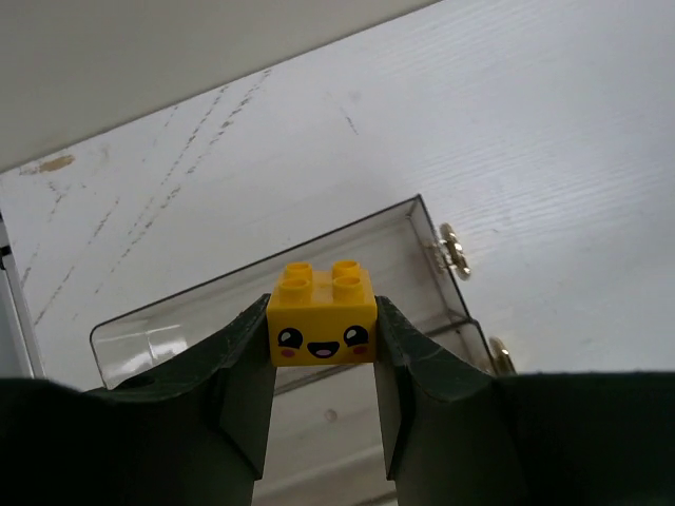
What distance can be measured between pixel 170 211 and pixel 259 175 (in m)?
0.076

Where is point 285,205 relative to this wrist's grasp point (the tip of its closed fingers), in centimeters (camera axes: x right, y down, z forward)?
(-3.6, -5.7, 16.2)

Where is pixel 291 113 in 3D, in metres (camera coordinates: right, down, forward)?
(-0.037, -0.111, 0.315)

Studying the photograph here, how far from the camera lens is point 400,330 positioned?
0.105 metres

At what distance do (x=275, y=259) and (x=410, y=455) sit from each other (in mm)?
255

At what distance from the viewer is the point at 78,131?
31.8 cm

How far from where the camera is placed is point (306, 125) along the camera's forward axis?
31.3 cm

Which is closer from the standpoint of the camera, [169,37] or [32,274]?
[169,37]

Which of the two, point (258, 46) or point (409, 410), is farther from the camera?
point (258, 46)

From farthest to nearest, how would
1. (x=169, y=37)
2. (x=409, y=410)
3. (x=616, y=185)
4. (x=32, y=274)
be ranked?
(x=32, y=274)
(x=616, y=185)
(x=169, y=37)
(x=409, y=410)

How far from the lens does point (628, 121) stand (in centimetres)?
29.3

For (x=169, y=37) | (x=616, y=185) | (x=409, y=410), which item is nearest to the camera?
(x=409, y=410)

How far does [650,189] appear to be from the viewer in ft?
0.947

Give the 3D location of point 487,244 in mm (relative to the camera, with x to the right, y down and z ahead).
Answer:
(106, -11, 297)

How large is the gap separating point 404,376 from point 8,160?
386mm

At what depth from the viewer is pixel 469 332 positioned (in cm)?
29.3

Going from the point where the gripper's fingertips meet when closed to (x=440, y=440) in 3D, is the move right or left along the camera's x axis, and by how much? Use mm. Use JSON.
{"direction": "right", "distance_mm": 19}

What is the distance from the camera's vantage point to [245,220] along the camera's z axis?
1.030 feet

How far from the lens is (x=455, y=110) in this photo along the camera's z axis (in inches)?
11.98

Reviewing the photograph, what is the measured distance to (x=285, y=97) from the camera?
31.6 centimetres

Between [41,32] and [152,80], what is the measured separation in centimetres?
7.1

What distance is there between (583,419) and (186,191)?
0.326 m

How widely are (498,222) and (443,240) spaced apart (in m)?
0.041

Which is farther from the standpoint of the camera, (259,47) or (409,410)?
(259,47)

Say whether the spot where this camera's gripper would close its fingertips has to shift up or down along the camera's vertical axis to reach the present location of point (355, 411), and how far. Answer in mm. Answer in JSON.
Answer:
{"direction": "down", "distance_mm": 95}

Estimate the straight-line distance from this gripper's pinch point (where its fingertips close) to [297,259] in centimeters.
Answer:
16.2

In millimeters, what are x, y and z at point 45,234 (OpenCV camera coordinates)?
(-237, -20, 328)
